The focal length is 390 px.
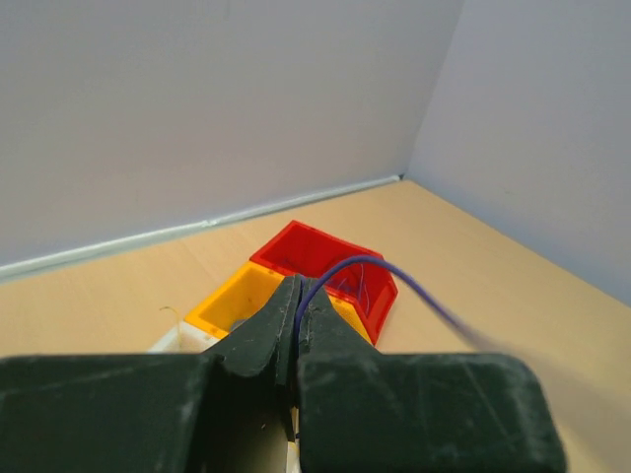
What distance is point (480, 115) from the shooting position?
81.9cm

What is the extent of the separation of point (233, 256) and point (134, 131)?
22.2cm

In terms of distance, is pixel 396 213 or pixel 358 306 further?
pixel 396 213

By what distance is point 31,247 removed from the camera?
50.5cm

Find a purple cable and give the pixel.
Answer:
[366,260]

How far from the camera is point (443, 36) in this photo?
0.797 m

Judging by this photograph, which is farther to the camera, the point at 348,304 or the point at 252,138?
the point at 252,138

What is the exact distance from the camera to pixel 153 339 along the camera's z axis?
446 millimetres

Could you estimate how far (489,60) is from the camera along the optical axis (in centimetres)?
77.7

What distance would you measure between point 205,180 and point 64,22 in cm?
27.3

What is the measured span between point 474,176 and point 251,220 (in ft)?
1.680

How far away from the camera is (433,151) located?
0.927m

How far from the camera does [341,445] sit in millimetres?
29

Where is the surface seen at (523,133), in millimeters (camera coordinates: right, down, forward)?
(409, -217, 764)

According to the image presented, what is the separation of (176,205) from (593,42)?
74.6 centimetres

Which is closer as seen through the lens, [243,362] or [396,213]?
[243,362]

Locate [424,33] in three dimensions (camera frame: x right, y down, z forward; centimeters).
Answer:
(21.0, -41.3, 75.6)

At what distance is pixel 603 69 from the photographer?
0.644 meters
